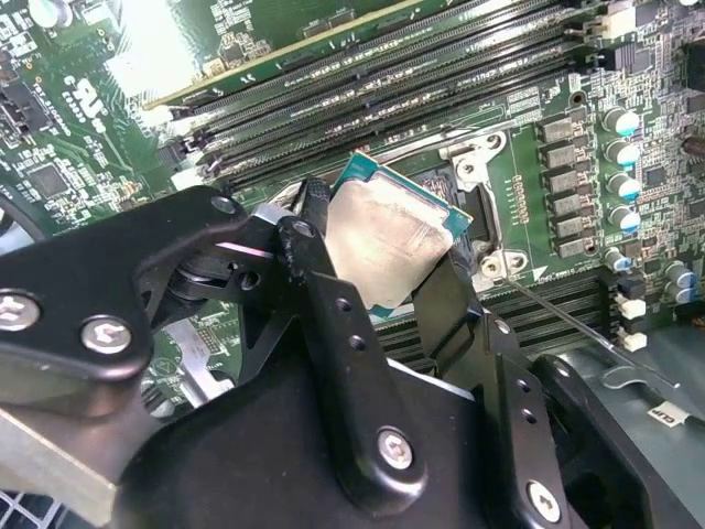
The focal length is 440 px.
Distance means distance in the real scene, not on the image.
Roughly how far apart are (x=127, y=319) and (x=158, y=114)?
0.10 metres

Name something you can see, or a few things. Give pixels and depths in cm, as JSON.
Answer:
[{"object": "motherboard", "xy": [166, 56], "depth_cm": 14.9}]

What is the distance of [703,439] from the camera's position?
0.554ft

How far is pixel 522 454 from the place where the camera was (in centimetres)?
7.3

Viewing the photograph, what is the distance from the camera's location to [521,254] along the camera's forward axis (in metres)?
0.19

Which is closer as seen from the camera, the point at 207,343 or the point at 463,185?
the point at 463,185

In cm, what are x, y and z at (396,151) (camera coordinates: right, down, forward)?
(1.7, -4.2, 16.5)

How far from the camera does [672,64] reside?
15.1cm

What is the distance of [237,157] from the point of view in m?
0.16

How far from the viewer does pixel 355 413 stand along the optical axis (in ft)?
0.21

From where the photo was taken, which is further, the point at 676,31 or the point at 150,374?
the point at 150,374

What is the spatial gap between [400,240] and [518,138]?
0.07 metres

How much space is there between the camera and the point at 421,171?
169 mm

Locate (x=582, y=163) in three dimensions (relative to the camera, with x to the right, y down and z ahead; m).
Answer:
(0.090, -0.038, 0.168)

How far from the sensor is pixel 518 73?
0.15 metres

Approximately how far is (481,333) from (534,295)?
3.24 inches

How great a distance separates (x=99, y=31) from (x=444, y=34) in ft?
0.38

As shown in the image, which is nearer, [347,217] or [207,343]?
[347,217]
